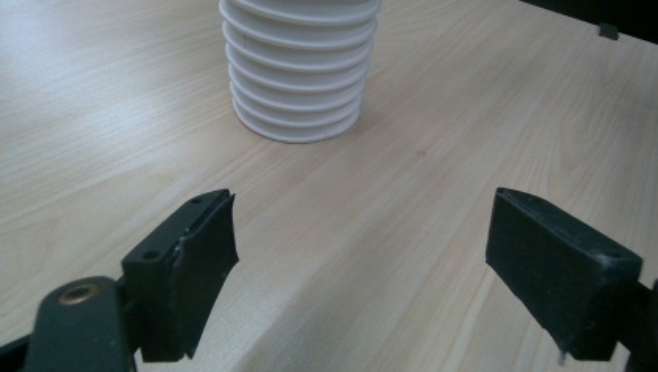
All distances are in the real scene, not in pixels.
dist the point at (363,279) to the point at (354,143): 94 mm
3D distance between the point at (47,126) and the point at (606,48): 521 mm
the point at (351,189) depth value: 189 mm
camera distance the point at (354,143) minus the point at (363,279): 63 mm
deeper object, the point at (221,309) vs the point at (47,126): The point at (47,126)
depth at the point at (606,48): 374 mm
